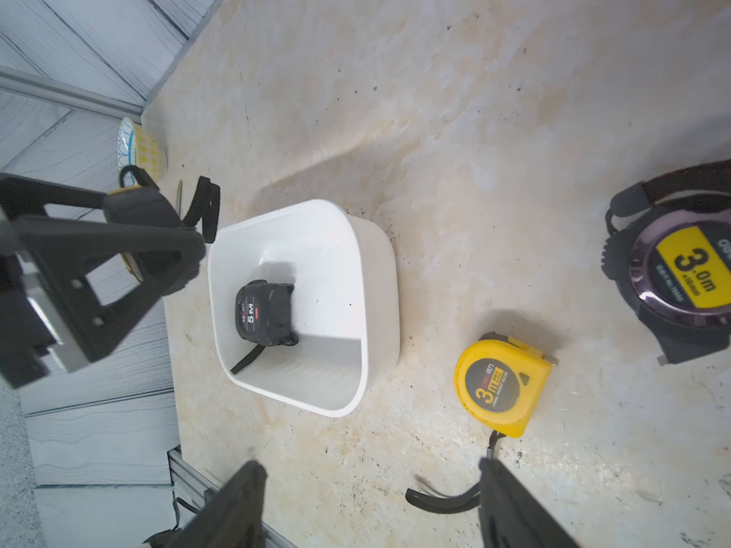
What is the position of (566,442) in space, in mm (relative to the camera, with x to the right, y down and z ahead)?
(134, 105, 195)

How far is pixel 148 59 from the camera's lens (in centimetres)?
57.7

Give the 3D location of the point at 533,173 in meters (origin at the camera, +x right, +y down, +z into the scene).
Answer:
(0.110, -0.060, 0.201)

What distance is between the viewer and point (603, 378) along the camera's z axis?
0.593 ft

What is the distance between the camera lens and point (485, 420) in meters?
0.20

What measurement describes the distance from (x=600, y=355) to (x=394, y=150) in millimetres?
207

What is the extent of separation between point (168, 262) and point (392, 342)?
16.3 cm

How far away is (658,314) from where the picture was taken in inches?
5.49

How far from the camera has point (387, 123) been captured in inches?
10.76

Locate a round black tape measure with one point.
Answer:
(701, 270)

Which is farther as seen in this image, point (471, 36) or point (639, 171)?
point (471, 36)

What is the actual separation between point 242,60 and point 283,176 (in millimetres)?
164

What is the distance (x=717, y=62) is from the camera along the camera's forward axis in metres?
0.15

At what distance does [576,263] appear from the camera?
7.38 inches

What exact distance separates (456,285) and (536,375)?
0.08 m

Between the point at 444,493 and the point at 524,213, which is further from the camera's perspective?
the point at 444,493

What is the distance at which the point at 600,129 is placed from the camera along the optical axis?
177 mm

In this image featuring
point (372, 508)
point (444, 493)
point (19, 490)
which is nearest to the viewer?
point (444, 493)
